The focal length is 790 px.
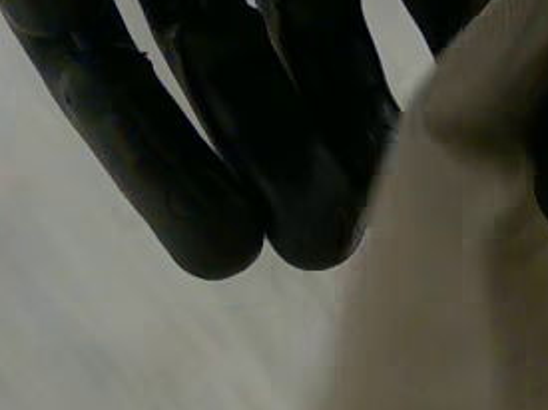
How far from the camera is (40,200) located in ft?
2.030

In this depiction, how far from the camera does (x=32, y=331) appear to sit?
0.611 m

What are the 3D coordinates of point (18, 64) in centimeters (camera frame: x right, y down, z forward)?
(-18.5, -10.2, 62.5)

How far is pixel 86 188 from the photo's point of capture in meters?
0.626

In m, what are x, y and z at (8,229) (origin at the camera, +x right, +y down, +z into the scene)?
(-0.192, 0.020, 0.613)

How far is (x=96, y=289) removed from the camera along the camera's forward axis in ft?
2.039

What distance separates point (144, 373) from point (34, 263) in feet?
0.378

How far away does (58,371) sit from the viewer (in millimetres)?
612

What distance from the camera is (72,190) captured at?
24.56 inches

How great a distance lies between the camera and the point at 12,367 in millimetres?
606

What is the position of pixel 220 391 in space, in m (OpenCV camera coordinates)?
(-0.042, 0.149, 0.628)

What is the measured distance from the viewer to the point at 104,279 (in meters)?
0.623

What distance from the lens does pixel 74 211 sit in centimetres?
62.3
